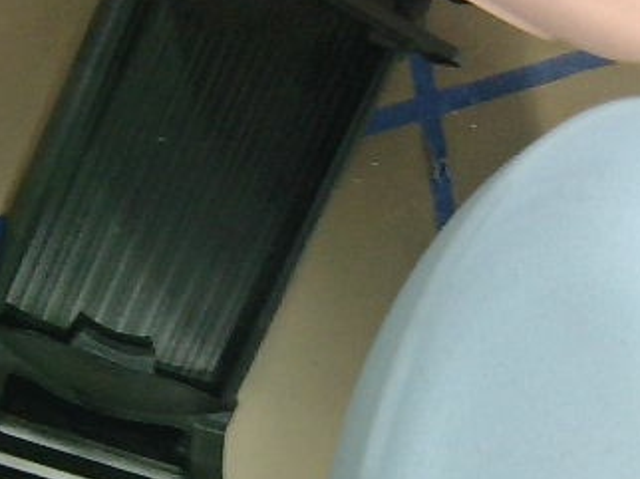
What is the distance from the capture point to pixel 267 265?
37.0 centimetres

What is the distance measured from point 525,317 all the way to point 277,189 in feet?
0.588

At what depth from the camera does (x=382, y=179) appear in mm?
398

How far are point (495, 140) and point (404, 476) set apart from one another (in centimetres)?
24.8

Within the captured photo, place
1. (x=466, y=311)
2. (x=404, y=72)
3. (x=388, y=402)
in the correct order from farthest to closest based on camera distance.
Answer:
(x=404, y=72) > (x=466, y=311) > (x=388, y=402)

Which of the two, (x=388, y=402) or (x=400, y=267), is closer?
(x=388, y=402)

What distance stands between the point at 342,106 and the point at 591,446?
0.190 meters

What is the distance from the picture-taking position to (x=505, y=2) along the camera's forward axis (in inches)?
8.61

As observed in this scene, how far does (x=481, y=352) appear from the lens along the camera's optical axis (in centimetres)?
19.4

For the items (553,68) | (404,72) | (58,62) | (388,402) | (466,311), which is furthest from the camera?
(553,68)

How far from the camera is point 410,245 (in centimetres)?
41.2

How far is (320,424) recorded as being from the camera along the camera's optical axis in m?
0.413

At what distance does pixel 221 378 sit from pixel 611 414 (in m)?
0.193

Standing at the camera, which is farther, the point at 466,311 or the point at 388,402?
the point at 466,311

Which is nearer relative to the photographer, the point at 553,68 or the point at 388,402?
the point at 388,402

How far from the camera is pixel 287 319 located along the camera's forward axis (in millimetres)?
396

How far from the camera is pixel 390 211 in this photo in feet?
1.321

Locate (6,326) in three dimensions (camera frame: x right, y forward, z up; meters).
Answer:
(-0.115, 0.329, -0.032)

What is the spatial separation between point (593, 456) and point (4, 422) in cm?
19.0

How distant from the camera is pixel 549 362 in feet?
0.663

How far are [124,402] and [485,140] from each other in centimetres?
19.3

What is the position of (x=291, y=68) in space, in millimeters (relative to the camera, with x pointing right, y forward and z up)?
(-11, 352, 64)

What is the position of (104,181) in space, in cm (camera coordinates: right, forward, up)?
(-8.0, 33.8, 2.1)
